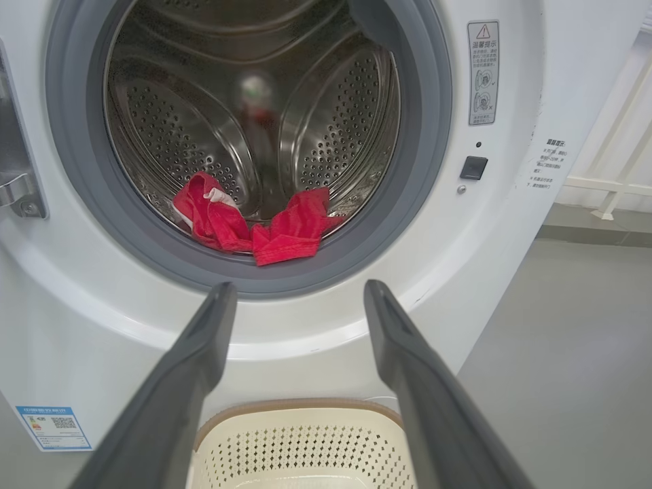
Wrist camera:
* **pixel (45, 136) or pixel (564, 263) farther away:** Pixel (564, 263)
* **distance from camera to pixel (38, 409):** 15.0 in
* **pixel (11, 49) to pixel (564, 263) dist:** 55.8 in
